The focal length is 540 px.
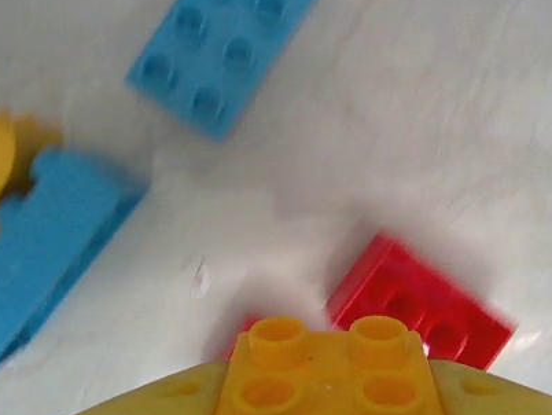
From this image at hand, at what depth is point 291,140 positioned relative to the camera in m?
0.175

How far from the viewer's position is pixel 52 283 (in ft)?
0.481

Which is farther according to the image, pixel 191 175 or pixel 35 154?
pixel 191 175

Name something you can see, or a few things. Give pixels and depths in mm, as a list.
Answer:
- small yellow-orange studded plastic brick (328,388): 75 mm

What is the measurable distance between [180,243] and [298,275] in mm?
40

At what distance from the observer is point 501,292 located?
18.0cm

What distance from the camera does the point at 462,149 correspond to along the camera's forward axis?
0.574ft

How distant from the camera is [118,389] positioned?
7.15 inches

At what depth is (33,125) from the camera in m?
0.164

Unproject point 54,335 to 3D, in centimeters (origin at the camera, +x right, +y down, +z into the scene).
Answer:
(-7.0, 4.1, 18.0)

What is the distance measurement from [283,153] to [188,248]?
0.142ft

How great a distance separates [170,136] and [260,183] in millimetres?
32

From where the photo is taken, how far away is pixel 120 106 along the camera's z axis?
17.3 centimetres

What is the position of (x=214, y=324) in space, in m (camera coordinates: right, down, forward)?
(-0.020, 0.038, 0.180)

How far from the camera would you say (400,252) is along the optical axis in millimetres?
155

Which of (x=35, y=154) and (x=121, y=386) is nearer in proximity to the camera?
(x=35, y=154)

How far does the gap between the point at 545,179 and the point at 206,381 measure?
143 mm
